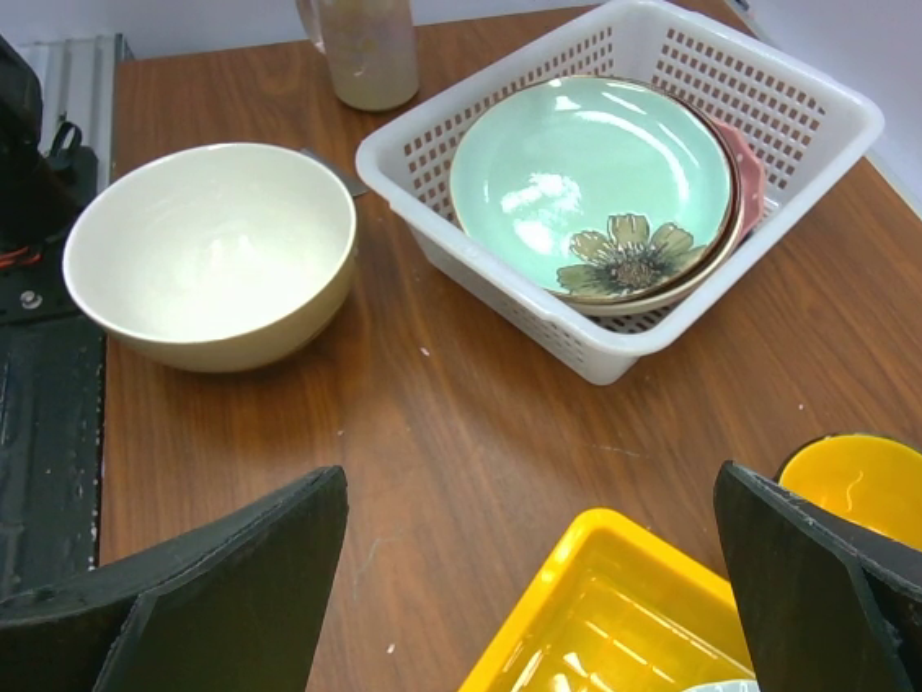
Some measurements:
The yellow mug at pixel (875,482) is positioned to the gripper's right.
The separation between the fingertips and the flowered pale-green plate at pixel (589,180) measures three hundred seventy-five millimetres.
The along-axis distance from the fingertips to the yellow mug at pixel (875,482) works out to one hundred eight millimetres.
